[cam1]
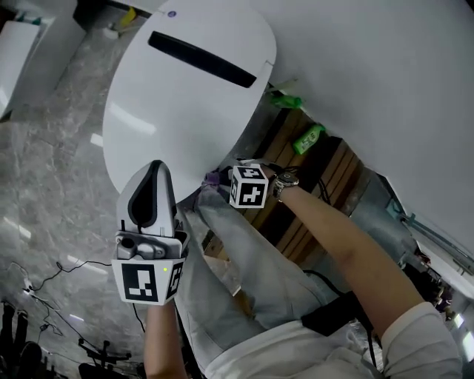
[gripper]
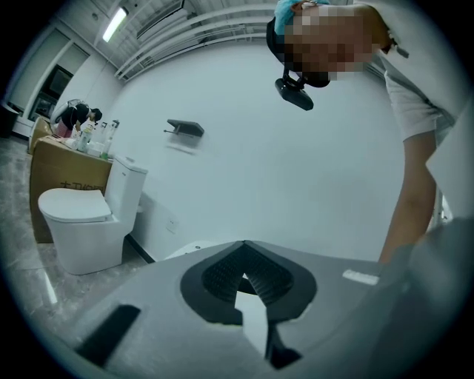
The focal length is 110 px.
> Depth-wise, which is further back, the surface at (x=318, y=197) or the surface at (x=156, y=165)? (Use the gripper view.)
surface at (x=156, y=165)
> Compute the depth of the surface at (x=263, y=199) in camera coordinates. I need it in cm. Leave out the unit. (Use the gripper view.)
56.4
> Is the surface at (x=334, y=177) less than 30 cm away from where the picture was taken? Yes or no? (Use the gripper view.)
No
